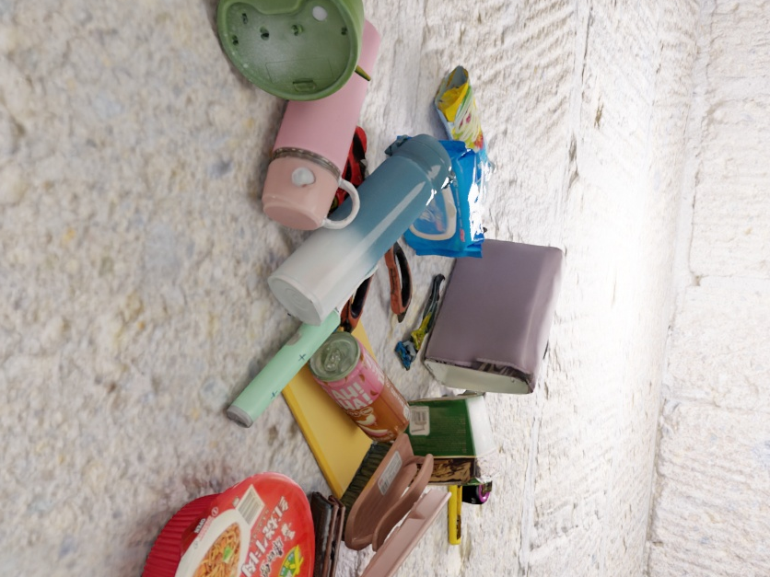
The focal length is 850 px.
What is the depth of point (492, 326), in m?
1.07
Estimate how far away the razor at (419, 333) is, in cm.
106.0
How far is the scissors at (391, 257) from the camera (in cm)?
90.7
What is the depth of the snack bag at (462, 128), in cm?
111.6
